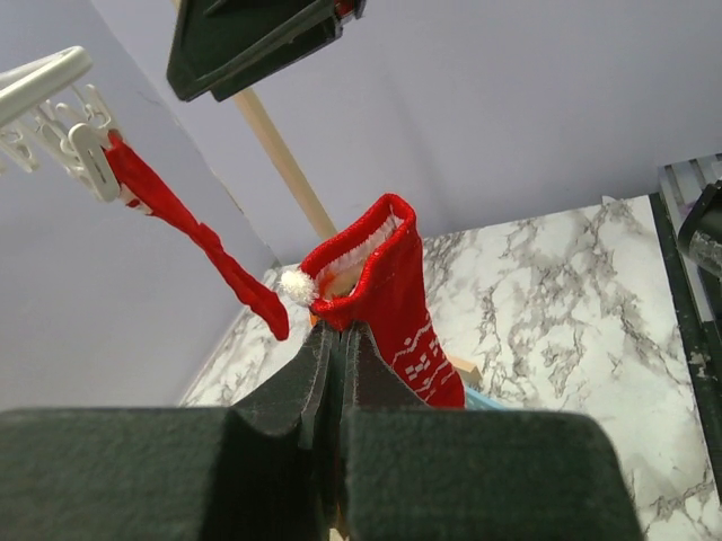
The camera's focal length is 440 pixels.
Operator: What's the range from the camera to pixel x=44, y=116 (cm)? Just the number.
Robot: 25.6
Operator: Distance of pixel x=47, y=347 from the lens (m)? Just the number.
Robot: 0.605
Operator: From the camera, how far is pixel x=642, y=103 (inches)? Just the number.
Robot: 23.1
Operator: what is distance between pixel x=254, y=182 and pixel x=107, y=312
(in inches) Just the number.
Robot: 14.3
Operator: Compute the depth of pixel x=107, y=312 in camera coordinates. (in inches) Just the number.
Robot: 26.9
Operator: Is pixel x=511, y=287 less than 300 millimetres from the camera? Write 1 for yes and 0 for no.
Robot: 0
